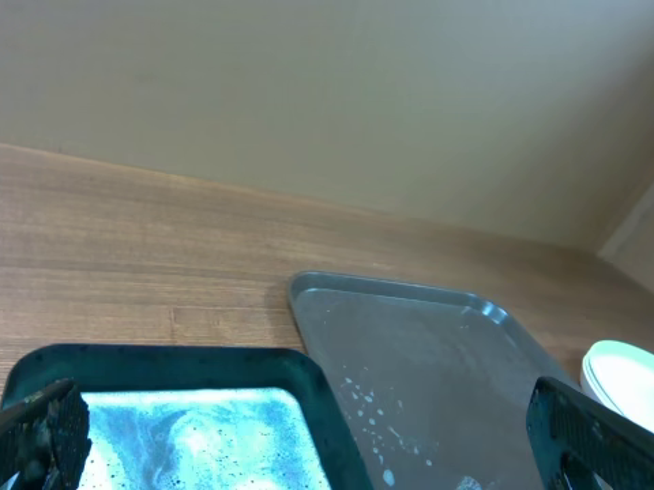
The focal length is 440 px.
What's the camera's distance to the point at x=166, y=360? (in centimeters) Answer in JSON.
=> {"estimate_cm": 27.7}
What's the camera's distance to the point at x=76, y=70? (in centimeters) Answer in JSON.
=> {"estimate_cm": 48.6}
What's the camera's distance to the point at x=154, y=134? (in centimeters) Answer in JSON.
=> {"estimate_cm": 55.5}
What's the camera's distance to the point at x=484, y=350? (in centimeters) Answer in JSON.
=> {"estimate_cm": 48.5}
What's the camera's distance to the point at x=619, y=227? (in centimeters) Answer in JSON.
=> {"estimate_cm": 97.7}
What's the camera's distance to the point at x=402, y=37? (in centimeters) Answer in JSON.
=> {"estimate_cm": 59.1}
